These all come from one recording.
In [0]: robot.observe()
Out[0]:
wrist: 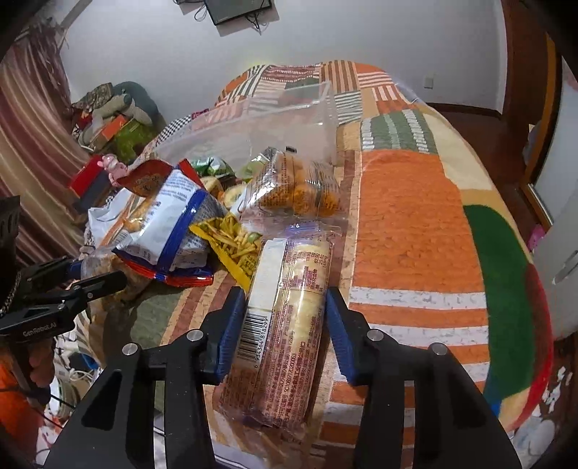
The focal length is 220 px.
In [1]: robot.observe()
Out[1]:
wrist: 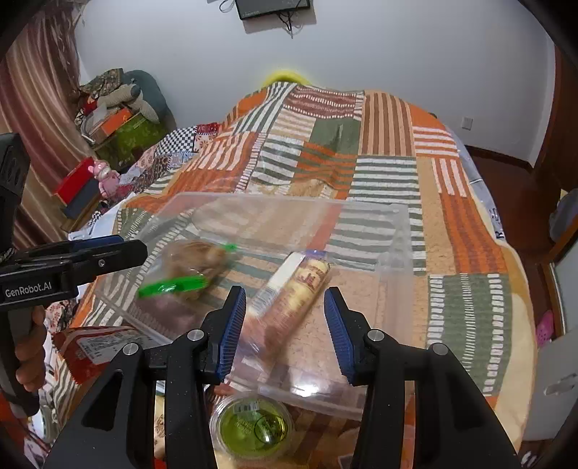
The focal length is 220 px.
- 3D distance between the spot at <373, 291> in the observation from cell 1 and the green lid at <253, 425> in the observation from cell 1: 15.3 centimetres
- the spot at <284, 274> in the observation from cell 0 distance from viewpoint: 11.7 centimetres
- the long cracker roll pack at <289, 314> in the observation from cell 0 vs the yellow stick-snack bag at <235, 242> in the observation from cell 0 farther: the yellow stick-snack bag
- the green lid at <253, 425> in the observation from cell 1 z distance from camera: 10.7 centimetres
